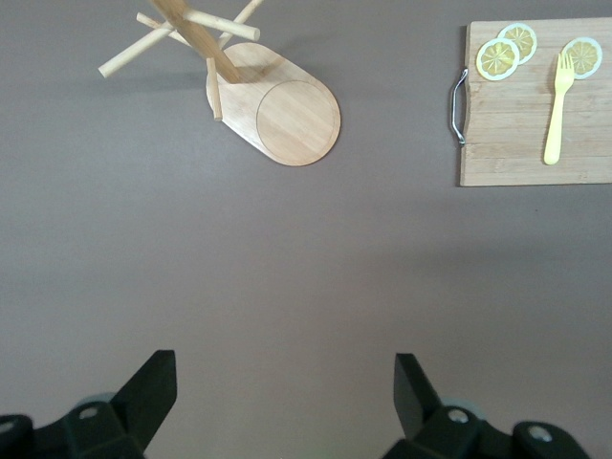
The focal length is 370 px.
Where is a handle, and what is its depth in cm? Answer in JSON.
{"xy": [553, 141], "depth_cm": 55.5}
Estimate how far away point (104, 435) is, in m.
0.092
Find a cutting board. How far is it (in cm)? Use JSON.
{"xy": [509, 110], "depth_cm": 55.5}
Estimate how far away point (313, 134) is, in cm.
57.3
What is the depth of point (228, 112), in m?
0.571
